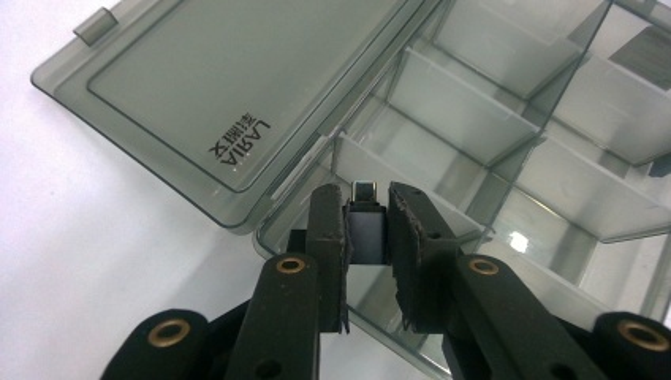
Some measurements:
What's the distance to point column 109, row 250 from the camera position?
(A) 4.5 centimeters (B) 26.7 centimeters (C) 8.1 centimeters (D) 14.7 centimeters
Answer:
D
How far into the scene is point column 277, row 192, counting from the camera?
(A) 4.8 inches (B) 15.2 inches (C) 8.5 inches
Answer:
A
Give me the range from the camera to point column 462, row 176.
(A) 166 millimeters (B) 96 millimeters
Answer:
A
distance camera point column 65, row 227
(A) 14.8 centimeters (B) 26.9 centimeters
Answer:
A
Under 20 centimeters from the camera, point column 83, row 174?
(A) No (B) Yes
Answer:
B
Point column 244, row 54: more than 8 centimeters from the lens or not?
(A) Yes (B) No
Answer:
A
